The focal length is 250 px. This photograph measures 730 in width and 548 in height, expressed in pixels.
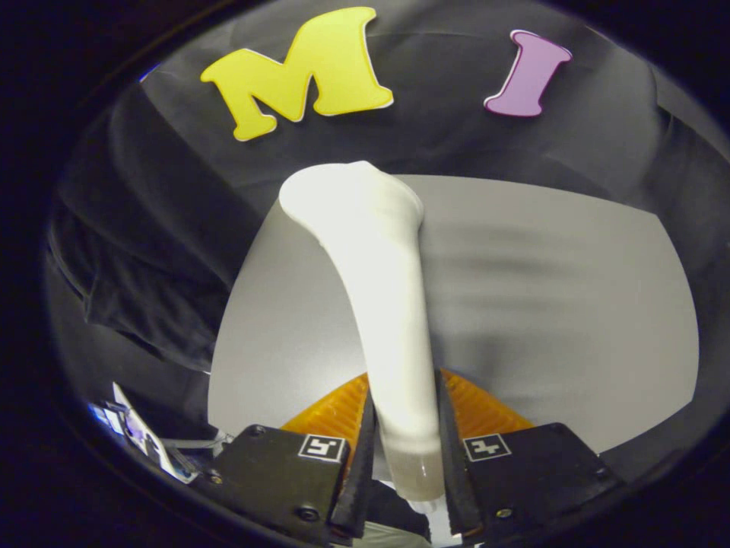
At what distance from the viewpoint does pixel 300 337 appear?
0.555 feet

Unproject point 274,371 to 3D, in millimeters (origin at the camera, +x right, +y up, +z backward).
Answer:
(-68, -77, -157)

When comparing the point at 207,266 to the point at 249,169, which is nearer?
the point at 207,266

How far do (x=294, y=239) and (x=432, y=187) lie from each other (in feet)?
0.526

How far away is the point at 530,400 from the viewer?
0.425 feet

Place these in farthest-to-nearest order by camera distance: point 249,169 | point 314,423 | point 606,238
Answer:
point 249,169 > point 606,238 > point 314,423

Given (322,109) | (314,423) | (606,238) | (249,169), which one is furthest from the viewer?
(249,169)

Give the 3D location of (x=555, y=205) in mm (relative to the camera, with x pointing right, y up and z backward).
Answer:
(214, 95, -216)

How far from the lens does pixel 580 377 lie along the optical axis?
0.407 feet

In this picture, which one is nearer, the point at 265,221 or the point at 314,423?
the point at 314,423

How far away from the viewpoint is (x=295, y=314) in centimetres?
18.0

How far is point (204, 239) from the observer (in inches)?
7.22

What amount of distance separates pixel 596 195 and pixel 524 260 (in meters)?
0.586

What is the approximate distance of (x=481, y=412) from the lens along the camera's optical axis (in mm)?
80

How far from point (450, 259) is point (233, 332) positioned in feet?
0.650

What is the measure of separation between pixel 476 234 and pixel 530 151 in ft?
1.529

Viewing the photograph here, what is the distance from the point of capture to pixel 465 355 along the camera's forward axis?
0.162 m

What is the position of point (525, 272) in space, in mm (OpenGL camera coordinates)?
(138, 2, -184)

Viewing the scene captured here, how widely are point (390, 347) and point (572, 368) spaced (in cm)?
15.3

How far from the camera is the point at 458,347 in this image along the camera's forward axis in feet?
0.545

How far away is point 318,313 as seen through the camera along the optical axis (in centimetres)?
17.7

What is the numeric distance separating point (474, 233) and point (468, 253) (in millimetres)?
28

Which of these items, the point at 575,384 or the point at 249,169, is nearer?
the point at 575,384
